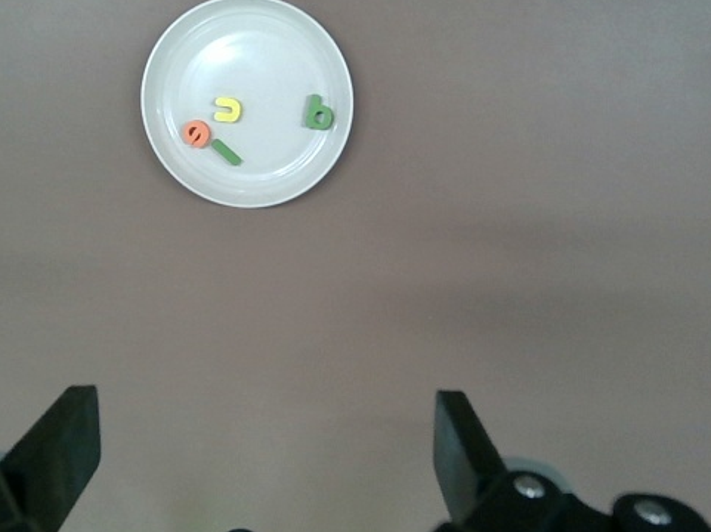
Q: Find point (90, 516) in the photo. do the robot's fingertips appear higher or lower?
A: higher
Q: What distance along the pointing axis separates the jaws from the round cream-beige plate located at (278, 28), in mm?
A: 398 millimetres
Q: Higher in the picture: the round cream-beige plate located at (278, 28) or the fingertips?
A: the round cream-beige plate located at (278, 28)
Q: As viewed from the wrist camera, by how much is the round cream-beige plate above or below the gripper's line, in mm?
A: up: 171 millimetres
